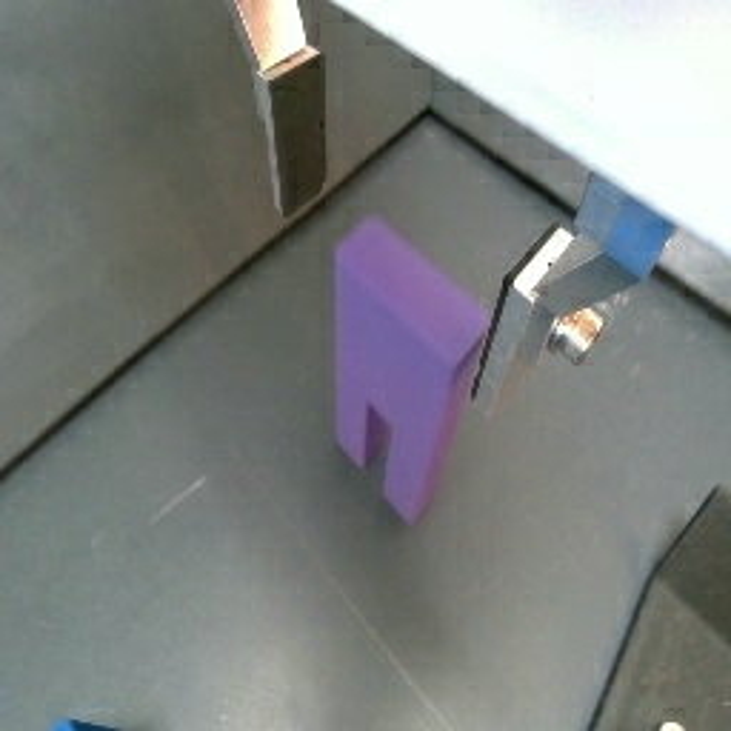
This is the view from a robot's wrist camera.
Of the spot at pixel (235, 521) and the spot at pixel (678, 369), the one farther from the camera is the spot at pixel (678, 369).
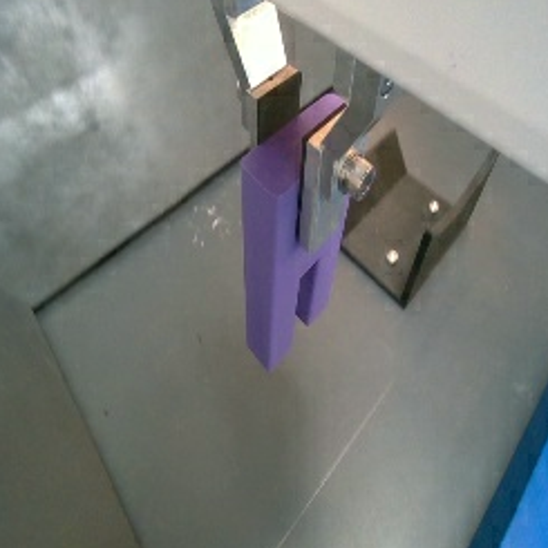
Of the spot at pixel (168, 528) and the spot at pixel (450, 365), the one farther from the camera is the spot at pixel (450, 365).
